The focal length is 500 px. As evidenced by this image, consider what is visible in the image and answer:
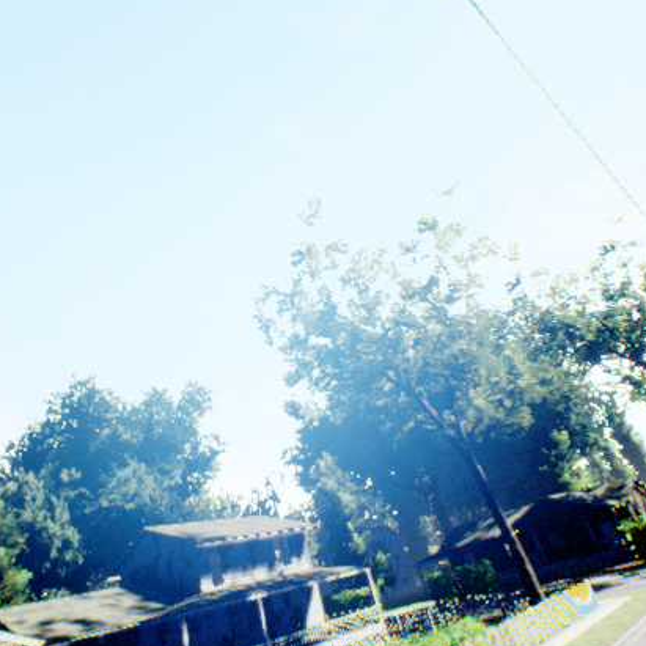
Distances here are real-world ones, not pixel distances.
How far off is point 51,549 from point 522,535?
47898 millimetres

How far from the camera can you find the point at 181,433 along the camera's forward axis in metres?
52.5

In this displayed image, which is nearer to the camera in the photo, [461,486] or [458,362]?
[458,362]

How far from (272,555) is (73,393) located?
31811mm

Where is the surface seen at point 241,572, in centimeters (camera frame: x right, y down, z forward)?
(-566, 1687, 3335)

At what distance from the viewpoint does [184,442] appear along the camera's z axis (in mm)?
57336

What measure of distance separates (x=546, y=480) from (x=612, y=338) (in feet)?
98.4

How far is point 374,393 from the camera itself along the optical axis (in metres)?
37.9

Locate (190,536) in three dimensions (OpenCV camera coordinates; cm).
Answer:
(-872, 1403, 3192)

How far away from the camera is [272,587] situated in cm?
2895

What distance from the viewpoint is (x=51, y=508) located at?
44.5 meters

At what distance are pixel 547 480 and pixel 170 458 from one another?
2124 inches

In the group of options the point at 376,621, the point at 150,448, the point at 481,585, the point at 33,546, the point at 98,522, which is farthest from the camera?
the point at 150,448

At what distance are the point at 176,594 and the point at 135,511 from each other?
1485 cm

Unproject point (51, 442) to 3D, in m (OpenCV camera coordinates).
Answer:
(-31.50, 14.09, 54.60)

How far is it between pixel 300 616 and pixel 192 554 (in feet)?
31.0

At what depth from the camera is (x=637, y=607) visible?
24.9m

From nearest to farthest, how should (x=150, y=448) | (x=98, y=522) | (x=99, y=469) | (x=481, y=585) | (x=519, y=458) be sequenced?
(x=98, y=522) → (x=481, y=585) → (x=99, y=469) → (x=150, y=448) → (x=519, y=458)

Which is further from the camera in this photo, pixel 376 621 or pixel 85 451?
pixel 85 451

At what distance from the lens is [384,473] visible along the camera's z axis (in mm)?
77934

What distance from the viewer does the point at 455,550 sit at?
61935 millimetres

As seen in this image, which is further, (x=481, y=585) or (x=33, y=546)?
(x=481, y=585)

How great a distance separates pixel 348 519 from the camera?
6339cm
